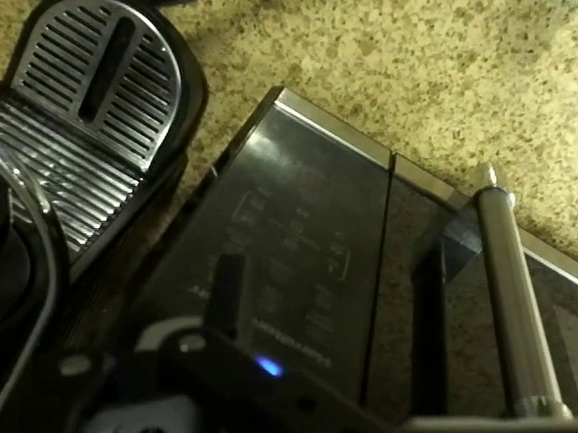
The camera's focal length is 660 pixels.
Quick one: depth of the vertical metal handle at x=517, y=297? Roughly is fine.
Answer: approx. 0.24 metres
What is the depth value of point x=298, y=348? Roughly is fine.
Answer: approx. 0.21 metres
Point x=126, y=215 nearer to the lens than the control panel at x=288, y=225? Reply YES or NO.
Answer: NO
How far away does point x=392, y=21 sit from the point where this was shot? Roughly is fine.
Answer: approx. 0.37 metres
What depth does the camera see point x=333, y=394 at? Roughly is fine.
Answer: approx. 0.09 metres
Please tell me the depth of point x=157, y=100 as seen from the camera. Roughly is fine.
Answer: approx. 0.36 metres
How far into the scene is point x=400, y=269, counting from the camera? Roughly is fine.
Answer: approx. 0.28 metres
